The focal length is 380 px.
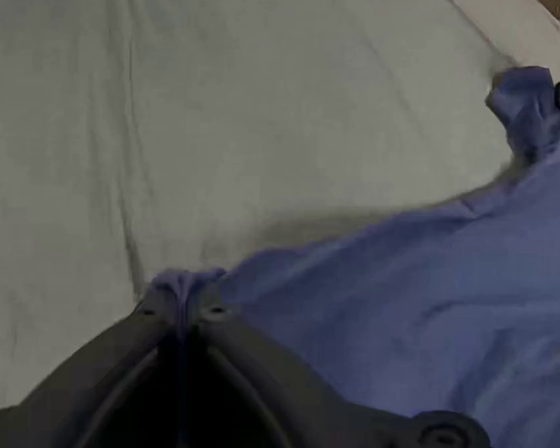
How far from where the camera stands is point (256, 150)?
11.90 inches

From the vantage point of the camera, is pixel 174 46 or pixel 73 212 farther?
pixel 174 46

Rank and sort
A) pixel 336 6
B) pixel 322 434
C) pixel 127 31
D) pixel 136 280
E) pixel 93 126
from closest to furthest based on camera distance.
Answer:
pixel 322 434 → pixel 136 280 → pixel 93 126 → pixel 127 31 → pixel 336 6

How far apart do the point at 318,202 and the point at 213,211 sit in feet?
0.267

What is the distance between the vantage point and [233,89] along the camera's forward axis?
0.327 m

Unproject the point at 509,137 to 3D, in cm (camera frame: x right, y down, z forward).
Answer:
(26.1, -7.8, 37.6)

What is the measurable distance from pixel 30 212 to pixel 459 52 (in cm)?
50.8

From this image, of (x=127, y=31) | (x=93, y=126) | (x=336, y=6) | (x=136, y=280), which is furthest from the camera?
(x=336, y=6)

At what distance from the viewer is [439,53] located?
0.416m

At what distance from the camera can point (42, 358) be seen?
20.3cm

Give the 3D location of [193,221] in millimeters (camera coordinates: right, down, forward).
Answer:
(-61, -1, 266)

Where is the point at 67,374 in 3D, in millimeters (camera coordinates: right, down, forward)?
(-41, 34, 67)

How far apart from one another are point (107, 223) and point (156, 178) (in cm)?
5.2

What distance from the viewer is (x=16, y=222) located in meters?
0.233

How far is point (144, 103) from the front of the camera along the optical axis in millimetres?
301

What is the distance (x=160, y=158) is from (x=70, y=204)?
8.0 centimetres

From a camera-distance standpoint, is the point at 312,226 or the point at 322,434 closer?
the point at 322,434

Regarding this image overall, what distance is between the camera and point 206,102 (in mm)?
314

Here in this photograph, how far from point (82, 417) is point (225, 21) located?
0.404 meters

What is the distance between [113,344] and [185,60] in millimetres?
318

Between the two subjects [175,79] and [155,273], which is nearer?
[155,273]

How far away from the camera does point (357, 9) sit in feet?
1.399

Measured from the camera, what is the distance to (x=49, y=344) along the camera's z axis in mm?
208
